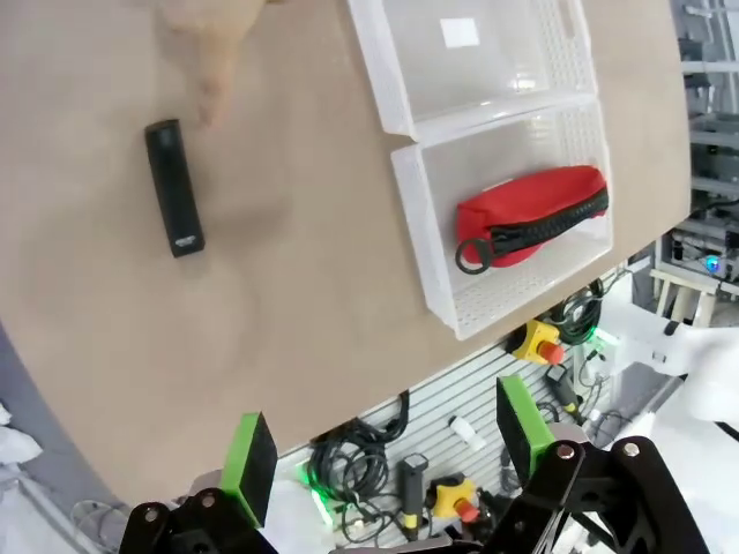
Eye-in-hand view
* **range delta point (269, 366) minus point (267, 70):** 8.5 centimeters
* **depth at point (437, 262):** 40.5 centimeters
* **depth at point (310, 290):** 43.3 centimeters
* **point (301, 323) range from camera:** 44.0 centimeters
